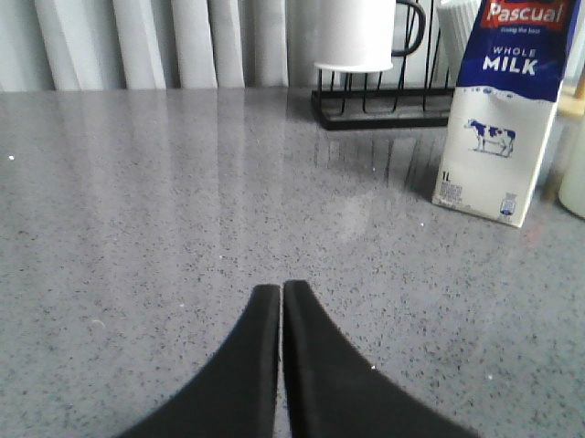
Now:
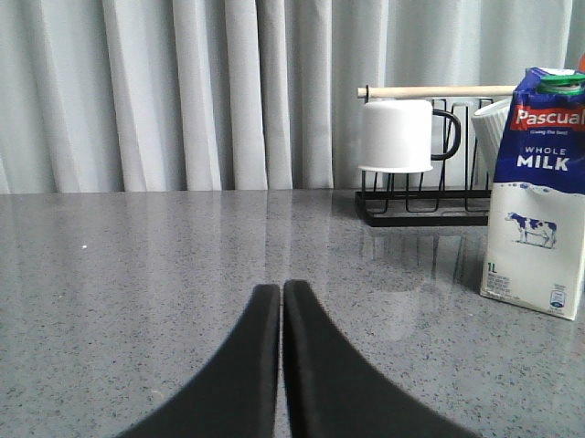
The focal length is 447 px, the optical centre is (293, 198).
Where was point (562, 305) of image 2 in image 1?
[511, 213]
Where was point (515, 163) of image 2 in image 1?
[480, 66]
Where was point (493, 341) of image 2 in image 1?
[441, 252]
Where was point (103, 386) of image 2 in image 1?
[38, 317]
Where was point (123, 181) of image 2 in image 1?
[52, 78]
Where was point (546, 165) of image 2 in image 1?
[513, 68]
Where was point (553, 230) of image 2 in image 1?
[512, 138]
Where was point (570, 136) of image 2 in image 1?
[542, 35]
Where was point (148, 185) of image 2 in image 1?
[81, 83]
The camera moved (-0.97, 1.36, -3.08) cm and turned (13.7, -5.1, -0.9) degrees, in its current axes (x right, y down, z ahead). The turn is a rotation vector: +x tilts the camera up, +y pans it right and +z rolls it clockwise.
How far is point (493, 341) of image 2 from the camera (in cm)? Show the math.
Match in image 1: (441, 252)
Lens distortion: small
With the camera's turn undone = (441, 252) rotated by (-13.7, 5.1, 0.9) degrees = (496, 373)
Shift in y = 373 - 341 = 32 px
Pixels from centre = 373 - 198 = 175 px
Depth = (focal length × move down - pixels from centre × move ahead) / shift = (447 × 1.36 - 175 × (-3.08)) / 32 = (607.92 - (-539)) / 32 = 1146.92 / 32 = 35.8 cm
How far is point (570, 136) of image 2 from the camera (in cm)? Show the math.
Match in image 1: (542, 35)
Lens distortion: small
With the camera's turn undone = (542, 35) rotated by (-13.7, 5.1, 0.9) degrees = (583, 147)
Shift in x = 583 - 570 = 13 px
Pixels from centre = 583 - 293 = 290 px
Depth = (focal length × move right - pixels from centre × move ahead) / shift = (447 × (-0.97) - 290 × (-3.08)) / 13 = (-433.59 - (-893.2)) / 13 = 459.61 / 13 = 35.4 cm
